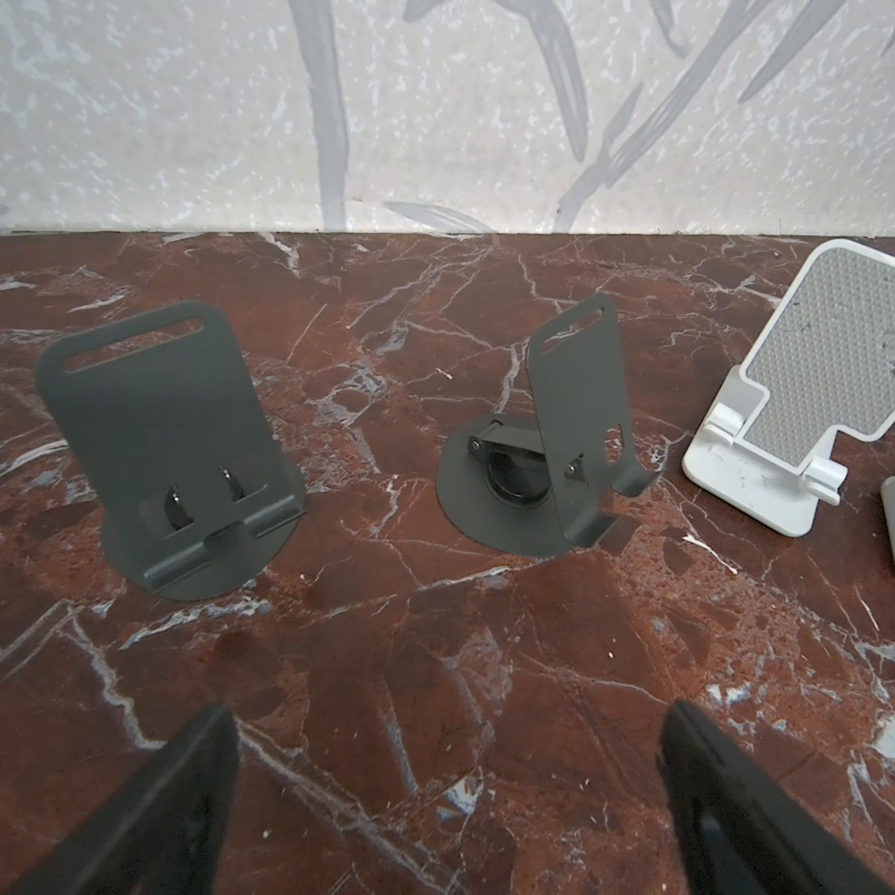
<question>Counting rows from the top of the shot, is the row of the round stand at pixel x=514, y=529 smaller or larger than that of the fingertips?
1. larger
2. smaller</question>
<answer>2</answer>
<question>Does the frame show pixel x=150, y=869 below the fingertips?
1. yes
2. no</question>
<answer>1</answer>
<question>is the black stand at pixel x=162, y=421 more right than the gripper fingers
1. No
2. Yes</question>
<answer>1</answer>
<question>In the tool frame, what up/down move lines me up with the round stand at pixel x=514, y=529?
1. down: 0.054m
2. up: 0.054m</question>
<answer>1</answer>
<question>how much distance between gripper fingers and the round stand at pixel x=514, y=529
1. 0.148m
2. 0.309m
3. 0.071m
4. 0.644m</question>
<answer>1</answer>
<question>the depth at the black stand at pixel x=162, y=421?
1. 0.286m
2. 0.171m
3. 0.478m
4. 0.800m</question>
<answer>2</answer>
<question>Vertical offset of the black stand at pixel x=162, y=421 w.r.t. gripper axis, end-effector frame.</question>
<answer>Up: 0.018m.</answer>
